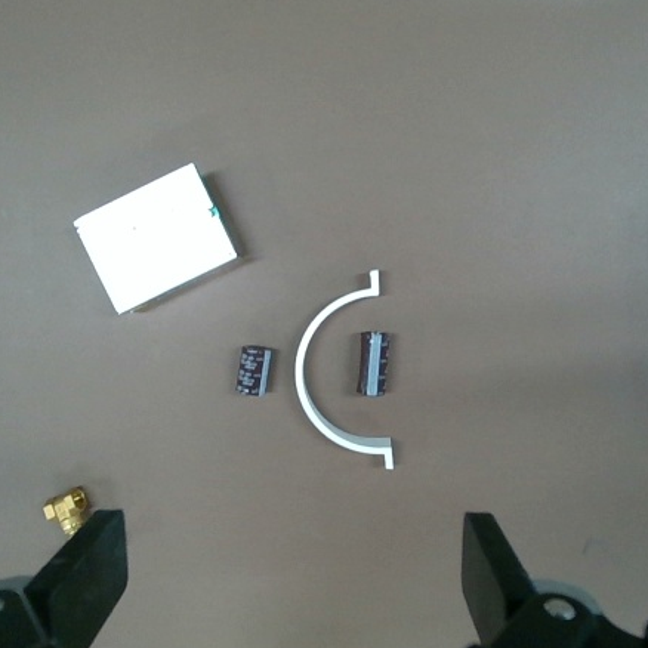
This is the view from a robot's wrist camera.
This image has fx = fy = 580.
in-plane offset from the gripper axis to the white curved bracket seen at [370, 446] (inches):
right 2.0, down 3.7
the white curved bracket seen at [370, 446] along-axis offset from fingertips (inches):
16.2
